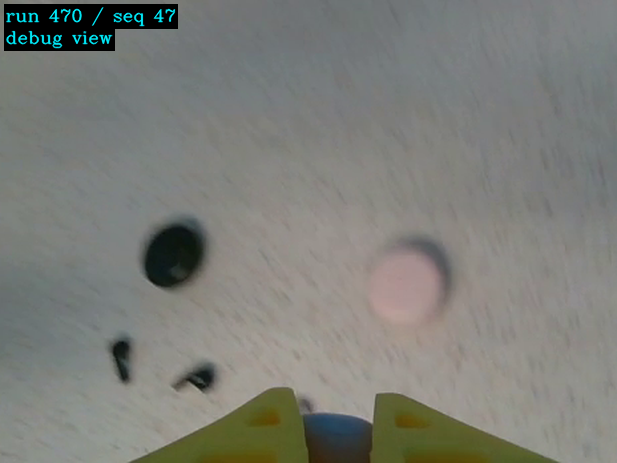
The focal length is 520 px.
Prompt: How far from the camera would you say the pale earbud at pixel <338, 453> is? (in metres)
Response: I'd say 0.088m.

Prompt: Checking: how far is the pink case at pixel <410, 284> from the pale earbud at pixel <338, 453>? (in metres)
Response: Approximately 0.223m.

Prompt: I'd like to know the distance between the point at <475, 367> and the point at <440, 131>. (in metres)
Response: Around 0.154m.

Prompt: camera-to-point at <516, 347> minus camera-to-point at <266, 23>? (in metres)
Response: Just about -0.143m.

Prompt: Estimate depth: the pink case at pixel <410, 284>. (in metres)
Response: Around 0.304m.

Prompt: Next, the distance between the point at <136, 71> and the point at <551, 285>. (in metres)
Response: roughly 0.393m

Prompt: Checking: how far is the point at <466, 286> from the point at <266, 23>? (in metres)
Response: roughly 0.272m

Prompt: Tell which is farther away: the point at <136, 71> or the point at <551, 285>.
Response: The point at <136, 71> is farther.

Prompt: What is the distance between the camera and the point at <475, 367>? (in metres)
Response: 0.295m, roughly.

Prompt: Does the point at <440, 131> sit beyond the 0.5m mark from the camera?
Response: No.

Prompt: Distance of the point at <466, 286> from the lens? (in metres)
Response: Roughly 0.310m.

